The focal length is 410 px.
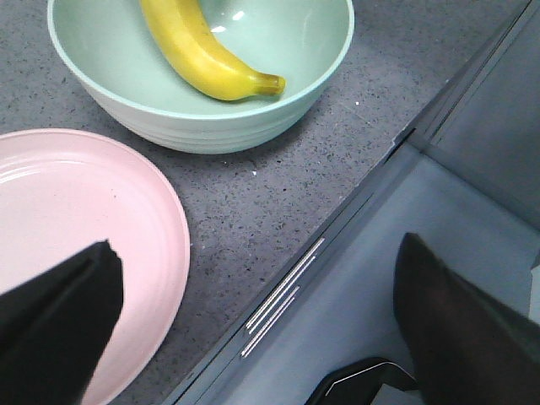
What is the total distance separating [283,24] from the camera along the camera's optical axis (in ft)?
1.121

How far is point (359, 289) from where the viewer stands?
100.6cm

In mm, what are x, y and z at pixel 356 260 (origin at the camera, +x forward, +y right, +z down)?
(1037, 215, 191)

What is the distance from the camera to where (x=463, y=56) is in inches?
15.84

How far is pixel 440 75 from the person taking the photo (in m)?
0.387

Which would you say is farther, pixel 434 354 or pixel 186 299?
pixel 186 299

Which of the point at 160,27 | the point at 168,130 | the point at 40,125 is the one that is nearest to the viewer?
the point at 168,130

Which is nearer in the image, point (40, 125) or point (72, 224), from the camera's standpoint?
point (72, 224)

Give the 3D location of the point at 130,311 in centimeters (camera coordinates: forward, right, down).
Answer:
(25.9, -8.7, 8.0)

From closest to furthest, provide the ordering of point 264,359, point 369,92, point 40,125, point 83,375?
point 83,375 → point 40,125 → point 369,92 → point 264,359

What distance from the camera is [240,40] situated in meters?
0.367

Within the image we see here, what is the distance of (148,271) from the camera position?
0.889 feet

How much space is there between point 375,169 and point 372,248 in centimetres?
75.7

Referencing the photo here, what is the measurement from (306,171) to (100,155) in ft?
0.504

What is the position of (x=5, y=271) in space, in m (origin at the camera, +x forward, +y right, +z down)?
(0.267, -0.170, 0.056)

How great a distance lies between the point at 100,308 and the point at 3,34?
380mm

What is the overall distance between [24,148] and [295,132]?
20.1 cm

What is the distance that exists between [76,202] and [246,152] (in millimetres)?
129

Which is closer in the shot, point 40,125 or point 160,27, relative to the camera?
point 160,27

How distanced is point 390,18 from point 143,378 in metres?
0.388

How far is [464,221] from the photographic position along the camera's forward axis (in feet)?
3.625

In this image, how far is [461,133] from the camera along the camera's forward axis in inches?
41.58

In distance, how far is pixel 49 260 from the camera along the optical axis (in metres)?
0.273
